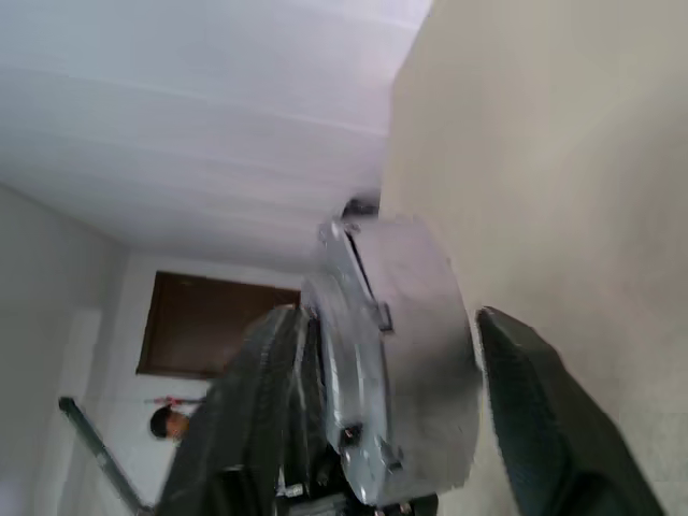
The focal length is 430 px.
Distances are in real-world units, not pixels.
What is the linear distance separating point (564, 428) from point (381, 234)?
57 mm

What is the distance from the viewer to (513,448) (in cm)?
8.0

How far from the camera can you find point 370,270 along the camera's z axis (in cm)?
9.7

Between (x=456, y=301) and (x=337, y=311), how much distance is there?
1.11 inches

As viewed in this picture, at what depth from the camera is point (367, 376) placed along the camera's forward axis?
9.6cm

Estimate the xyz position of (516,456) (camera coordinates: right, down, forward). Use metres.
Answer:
(0.033, 0.037, 0.079)

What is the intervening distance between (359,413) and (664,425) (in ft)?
0.473

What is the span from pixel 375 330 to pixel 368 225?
0.095 ft

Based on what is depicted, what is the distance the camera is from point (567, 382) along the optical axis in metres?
0.074

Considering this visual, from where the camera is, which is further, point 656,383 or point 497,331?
point 656,383

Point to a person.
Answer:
[168,423]

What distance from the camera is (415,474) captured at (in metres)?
0.099

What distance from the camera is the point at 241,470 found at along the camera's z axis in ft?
0.205

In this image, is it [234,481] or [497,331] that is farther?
[497,331]

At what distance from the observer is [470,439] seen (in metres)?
0.101

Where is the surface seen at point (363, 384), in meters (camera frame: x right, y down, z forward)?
(0.006, 0.029, 0.098)

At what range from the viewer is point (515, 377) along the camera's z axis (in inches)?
3.16

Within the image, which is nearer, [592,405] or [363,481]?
[592,405]
